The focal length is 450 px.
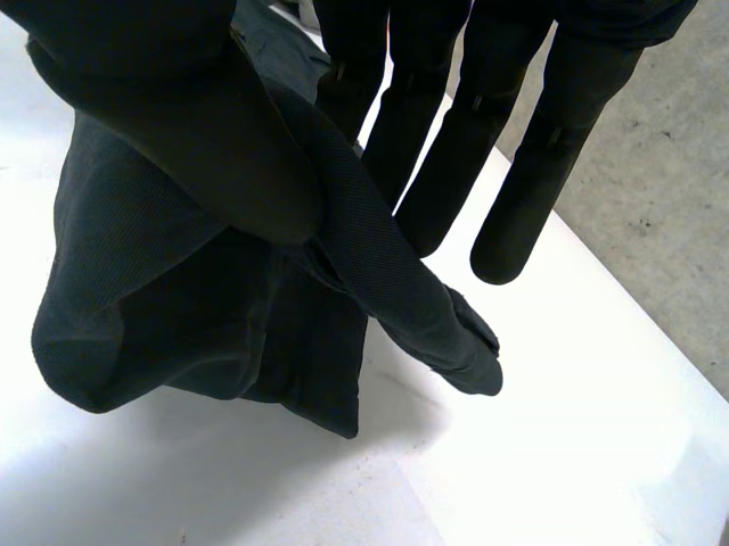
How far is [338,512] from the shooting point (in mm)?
185

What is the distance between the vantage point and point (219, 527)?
157 millimetres

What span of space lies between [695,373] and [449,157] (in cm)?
60.0

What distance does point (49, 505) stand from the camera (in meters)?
0.14

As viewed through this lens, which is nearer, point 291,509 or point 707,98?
point 291,509

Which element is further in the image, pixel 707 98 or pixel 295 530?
pixel 707 98

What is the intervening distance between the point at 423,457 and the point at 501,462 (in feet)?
0.19

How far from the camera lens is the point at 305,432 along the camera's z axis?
201 millimetres

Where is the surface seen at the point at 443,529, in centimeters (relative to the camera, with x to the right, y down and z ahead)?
(3.9, 12.2, 20.8)

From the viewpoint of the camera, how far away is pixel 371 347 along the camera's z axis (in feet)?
0.85

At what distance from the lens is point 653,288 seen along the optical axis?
0.61 m

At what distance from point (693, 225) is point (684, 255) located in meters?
0.04

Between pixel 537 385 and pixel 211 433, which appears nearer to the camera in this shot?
pixel 211 433

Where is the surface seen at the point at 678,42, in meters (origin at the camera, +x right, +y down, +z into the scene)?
(0.395, -0.283, 0.553)

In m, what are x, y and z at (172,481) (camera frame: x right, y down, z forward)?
(-0.067, 0.076, 0.159)

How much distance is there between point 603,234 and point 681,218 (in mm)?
95

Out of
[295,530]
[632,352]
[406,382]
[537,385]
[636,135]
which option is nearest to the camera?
[295,530]

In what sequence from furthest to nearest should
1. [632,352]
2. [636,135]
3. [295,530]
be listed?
[636,135] > [632,352] > [295,530]

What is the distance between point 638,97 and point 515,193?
592 mm

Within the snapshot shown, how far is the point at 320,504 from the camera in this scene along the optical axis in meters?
0.18

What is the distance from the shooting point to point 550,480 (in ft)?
0.89

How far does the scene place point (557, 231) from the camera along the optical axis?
61.0cm

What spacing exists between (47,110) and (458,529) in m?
0.30
